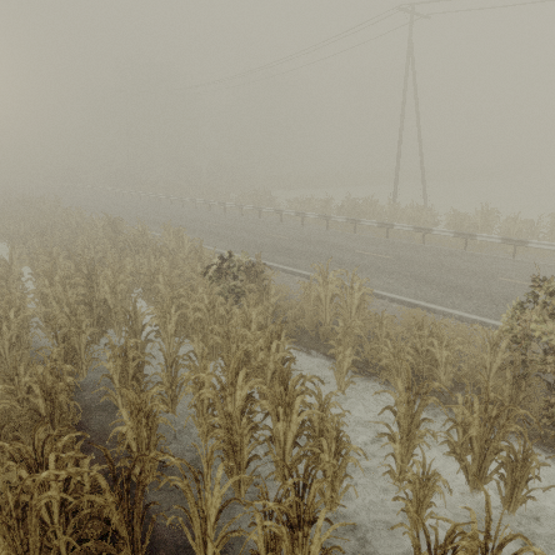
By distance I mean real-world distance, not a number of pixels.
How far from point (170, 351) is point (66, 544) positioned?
4.85 meters

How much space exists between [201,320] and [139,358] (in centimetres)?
232

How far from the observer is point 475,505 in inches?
226

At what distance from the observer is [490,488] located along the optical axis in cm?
605

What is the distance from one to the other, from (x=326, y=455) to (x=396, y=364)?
3120 mm

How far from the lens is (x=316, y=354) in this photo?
988 cm

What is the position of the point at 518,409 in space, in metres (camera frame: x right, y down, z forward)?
(3.13, 1.72, 5.18)

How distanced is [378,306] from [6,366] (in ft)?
32.0

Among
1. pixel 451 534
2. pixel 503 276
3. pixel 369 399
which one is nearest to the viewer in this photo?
pixel 451 534

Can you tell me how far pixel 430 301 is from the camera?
12.1m

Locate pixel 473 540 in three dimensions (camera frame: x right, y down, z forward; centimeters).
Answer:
(175, 235, 351)

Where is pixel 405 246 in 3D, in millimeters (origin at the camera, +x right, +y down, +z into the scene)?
(5904, -1390, 18591)

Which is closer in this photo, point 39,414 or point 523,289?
point 39,414

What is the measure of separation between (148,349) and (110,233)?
954 cm

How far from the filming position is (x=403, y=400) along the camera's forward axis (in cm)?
616

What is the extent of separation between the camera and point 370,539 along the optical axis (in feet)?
17.0

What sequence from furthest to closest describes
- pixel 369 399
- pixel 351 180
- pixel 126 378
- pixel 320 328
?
pixel 351 180 > pixel 320 328 > pixel 369 399 > pixel 126 378

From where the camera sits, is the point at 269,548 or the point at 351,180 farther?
the point at 351,180

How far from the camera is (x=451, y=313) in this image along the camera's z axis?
11.3 m

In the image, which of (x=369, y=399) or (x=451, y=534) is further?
(x=369, y=399)
